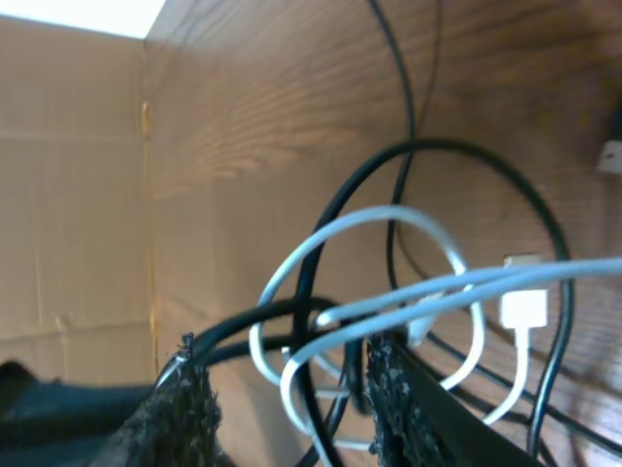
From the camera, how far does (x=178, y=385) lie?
0.257 feet

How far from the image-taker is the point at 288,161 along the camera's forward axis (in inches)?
15.93

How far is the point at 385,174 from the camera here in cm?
30.0

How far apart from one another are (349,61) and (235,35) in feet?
0.755

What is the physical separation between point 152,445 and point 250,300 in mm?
430

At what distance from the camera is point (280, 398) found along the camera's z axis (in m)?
0.442

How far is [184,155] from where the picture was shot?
664mm

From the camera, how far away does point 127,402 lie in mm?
121

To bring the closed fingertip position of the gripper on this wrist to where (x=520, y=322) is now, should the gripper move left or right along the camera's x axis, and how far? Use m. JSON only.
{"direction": "right", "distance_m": 0.112}

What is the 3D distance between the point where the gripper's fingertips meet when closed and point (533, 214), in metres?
0.175

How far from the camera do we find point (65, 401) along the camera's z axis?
0.125 meters

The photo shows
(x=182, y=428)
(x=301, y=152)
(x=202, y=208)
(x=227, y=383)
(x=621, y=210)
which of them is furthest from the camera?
(x=202, y=208)

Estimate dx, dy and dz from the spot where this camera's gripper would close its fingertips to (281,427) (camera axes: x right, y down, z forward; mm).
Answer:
(-23, 170, 347)

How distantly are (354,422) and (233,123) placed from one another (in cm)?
35.4

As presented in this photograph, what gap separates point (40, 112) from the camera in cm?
76.0

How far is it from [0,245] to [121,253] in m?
0.215

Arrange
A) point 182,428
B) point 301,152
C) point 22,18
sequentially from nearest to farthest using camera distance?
1. point 182,428
2. point 301,152
3. point 22,18

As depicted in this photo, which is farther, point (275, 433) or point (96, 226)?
point (96, 226)

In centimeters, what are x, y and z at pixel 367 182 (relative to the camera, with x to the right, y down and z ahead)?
(4.1, -3.8, 31.6)

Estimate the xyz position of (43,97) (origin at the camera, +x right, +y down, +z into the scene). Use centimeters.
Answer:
(-51.6, -26.2, 76.2)

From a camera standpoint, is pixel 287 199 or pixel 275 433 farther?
pixel 275 433

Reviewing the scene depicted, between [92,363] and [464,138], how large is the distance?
2.765 feet

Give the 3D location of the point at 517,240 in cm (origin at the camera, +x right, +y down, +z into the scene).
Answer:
(10.5, 0.4, 22.4)

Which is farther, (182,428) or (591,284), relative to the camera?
(591,284)

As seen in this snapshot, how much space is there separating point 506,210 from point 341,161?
142mm

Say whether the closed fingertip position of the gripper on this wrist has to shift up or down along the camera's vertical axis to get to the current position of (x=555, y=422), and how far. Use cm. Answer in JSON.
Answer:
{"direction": "down", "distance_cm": 5.7}

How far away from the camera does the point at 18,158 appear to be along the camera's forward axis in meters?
0.738
